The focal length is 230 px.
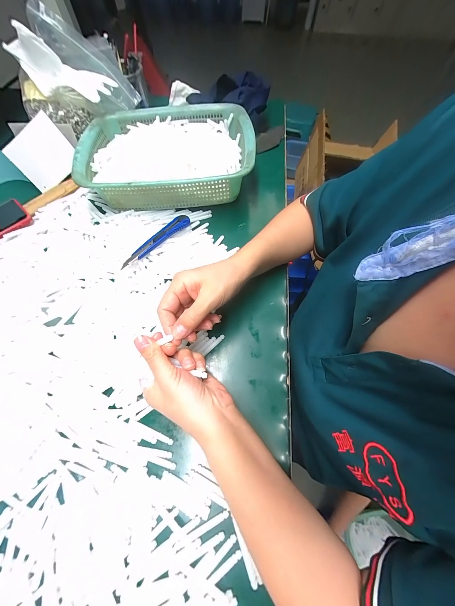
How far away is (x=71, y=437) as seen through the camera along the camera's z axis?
263 mm

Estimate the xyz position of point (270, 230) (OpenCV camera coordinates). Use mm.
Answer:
(61, -102, 321)

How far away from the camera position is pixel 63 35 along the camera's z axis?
1.312 ft

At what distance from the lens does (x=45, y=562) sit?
21.9 centimetres

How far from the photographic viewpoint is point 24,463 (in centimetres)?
25.2

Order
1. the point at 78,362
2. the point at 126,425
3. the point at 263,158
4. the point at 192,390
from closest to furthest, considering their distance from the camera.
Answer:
the point at 192,390 → the point at 126,425 → the point at 78,362 → the point at 263,158

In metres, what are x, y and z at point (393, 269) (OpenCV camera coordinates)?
(0.130, -0.027, 0.177)

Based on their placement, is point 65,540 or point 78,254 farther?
point 78,254

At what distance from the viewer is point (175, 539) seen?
0.742 ft

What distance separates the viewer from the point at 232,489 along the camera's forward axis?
0.635 ft

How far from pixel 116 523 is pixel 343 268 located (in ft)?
1.168

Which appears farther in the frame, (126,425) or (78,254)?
(78,254)

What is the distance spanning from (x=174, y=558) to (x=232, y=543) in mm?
58

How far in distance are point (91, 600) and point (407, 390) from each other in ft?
1.097

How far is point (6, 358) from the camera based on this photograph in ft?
0.990

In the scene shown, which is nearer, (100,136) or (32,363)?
(32,363)

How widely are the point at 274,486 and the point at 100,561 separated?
0.186 metres

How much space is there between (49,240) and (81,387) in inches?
10.60

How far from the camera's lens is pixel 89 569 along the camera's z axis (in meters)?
0.217

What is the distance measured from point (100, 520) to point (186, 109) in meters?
0.647

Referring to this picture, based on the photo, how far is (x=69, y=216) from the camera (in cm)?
41.0

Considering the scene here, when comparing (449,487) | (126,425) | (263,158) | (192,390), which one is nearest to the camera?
(449,487)

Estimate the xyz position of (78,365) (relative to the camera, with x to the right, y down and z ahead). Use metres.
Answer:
(-0.194, 0.082, 0.295)
